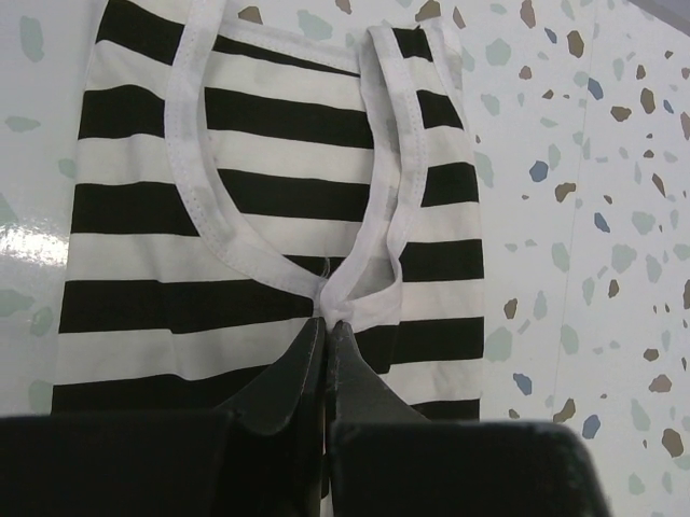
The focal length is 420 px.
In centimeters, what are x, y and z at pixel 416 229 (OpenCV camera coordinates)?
(3.1, -1.6, 20.4)

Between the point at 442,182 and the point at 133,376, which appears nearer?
the point at 133,376

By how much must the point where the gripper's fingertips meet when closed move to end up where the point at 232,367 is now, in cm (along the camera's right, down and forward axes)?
(-4.2, 2.0, 2.7)

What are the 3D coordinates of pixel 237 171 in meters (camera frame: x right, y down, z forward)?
(-0.052, -0.041, 0.192)

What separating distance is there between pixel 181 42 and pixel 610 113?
0.884 ft

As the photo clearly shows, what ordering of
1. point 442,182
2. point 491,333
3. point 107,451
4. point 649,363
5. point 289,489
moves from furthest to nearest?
point 649,363 → point 491,333 → point 442,182 → point 289,489 → point 107,451

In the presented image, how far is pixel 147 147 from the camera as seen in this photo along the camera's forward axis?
0.557ft

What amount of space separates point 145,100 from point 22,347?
0.109m

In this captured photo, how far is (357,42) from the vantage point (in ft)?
0.734

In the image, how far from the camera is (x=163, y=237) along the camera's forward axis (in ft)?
0.557

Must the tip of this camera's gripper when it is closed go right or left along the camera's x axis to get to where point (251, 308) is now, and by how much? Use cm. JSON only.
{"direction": "left", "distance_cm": 3.5}

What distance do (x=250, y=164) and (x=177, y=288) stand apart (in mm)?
67

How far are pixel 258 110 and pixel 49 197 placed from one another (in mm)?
96

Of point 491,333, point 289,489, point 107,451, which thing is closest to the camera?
point 107,451

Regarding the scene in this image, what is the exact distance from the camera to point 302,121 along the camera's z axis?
20.7 cm

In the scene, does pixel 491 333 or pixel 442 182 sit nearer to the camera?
pixel 442 182

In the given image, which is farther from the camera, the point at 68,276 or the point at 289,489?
the point at 68,276

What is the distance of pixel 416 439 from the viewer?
0.032 m

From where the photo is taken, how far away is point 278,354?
18.5 cm

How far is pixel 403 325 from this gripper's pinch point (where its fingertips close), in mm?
58

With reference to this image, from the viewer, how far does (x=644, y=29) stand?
0.303 m

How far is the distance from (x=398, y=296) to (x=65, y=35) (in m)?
0.182

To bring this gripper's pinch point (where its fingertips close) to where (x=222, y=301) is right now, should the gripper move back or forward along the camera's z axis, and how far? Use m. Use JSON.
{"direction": "forward", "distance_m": 0.030}

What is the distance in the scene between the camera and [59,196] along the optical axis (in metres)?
0.171

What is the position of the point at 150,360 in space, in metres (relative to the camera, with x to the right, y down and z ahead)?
(-0.079, 0.039, 0.165)

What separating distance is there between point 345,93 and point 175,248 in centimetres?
11.6

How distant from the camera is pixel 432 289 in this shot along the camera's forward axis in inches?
7.96
